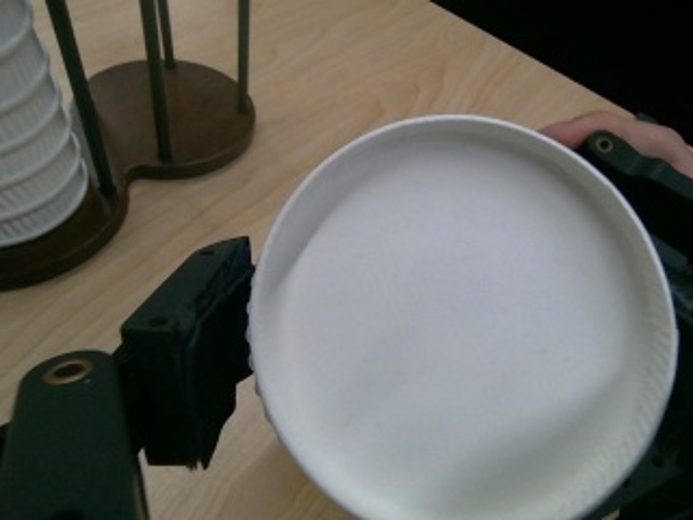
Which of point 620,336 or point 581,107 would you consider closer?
point 620,336

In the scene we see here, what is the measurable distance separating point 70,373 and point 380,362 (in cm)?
4.6

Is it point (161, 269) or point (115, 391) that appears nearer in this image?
point (115, 391)

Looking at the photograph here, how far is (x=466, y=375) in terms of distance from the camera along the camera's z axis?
7.7 centimetres

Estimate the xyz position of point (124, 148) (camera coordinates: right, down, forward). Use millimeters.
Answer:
(-125, -63, 271)

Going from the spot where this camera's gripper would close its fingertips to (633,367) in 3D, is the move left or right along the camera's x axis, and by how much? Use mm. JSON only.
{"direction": "right", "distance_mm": 30}

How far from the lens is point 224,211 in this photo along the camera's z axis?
271 mm

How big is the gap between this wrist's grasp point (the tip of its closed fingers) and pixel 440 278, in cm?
3.1

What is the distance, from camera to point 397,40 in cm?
43.4

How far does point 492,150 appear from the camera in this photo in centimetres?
7.9

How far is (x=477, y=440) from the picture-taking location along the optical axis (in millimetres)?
74

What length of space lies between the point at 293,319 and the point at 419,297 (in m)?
0.02

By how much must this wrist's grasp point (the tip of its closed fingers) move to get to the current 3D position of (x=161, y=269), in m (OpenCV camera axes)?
(-0.108, 0.003, 0.130)

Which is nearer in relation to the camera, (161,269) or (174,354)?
(174,354)

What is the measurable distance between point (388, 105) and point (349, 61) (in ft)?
0.20

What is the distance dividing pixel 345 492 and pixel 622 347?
0.05m

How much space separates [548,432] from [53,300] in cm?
22.4

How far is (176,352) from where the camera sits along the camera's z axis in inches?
2.77

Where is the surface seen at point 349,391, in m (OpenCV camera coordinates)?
(0.001, 0.022, 0.078)

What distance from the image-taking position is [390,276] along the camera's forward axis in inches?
3.17

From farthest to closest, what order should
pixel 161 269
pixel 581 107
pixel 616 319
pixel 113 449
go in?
1. pixel 581 107
2. pixel 161 269
3. pixel 616 319
4. pixel 113 449

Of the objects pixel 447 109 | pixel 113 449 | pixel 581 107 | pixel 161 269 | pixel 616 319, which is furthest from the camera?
pixel 581 107

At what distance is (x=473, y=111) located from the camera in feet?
1.25

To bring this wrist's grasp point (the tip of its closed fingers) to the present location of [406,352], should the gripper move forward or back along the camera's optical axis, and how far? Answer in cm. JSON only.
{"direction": "back", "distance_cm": 3.2}

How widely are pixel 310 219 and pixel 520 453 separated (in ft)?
0.17

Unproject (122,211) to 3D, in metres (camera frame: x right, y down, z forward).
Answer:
(-0.118, -0.026, 0.253)

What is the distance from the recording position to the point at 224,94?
317 mm
